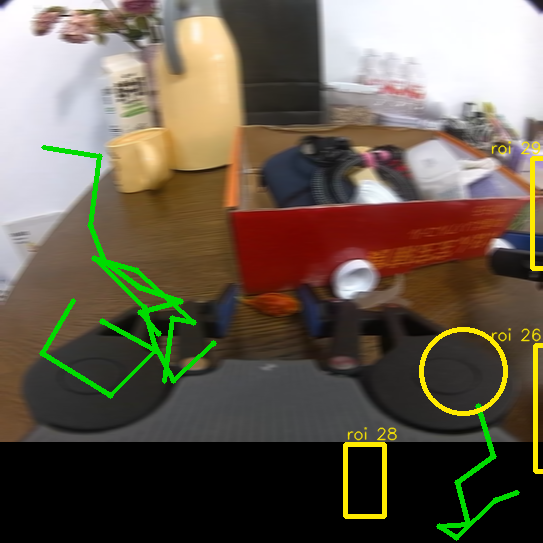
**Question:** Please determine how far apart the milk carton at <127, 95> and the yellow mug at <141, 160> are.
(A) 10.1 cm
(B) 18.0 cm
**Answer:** (B) 18.0 cm

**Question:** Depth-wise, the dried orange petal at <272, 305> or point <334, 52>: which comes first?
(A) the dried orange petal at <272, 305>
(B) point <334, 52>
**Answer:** (A) the dried orange petal at <272, 305>

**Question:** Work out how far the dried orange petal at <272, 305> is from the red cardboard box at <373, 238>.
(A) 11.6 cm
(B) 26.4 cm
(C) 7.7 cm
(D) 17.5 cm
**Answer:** (C) 7.7 cm

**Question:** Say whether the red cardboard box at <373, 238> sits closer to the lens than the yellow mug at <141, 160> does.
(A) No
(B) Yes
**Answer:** (B) Yes

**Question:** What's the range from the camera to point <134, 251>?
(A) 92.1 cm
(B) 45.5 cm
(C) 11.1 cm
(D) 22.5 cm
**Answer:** (D) 22.5 cm

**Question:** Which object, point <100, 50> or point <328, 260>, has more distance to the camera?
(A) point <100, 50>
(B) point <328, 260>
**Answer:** (A) point <100, 50>

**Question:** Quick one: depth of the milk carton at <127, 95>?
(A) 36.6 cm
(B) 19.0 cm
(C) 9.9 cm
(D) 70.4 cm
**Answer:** (A) 36.6 cm

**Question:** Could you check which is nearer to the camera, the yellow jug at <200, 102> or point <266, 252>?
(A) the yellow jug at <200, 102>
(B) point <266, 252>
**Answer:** (B) point <266, 252>

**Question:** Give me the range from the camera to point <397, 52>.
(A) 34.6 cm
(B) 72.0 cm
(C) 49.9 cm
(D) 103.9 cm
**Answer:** (C) 49.9 cm

